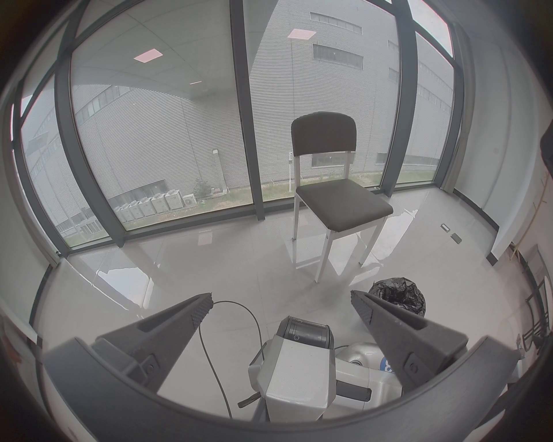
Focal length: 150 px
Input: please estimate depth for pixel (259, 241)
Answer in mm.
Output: ~1075 mm
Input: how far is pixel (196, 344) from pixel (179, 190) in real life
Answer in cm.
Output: ~107.7 cm
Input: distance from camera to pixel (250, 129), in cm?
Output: ~81.1 cm
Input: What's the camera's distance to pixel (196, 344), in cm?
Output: ~55.2 cm
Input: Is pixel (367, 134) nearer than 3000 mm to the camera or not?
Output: yes
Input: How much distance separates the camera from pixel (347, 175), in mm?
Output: ~851 mm
